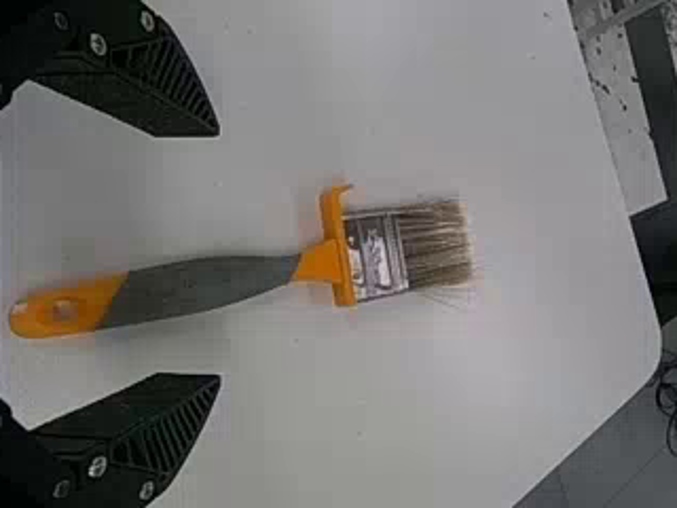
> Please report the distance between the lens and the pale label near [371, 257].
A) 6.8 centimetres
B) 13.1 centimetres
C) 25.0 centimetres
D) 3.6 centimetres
C)
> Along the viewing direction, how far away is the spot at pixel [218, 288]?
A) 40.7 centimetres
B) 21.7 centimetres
B)
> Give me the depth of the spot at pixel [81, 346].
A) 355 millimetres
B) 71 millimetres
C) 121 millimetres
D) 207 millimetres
D)
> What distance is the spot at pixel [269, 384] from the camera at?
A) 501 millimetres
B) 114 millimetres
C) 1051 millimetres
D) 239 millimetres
D)
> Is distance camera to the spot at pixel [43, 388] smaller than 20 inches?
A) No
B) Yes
B)
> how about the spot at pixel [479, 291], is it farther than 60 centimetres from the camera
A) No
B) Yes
A)
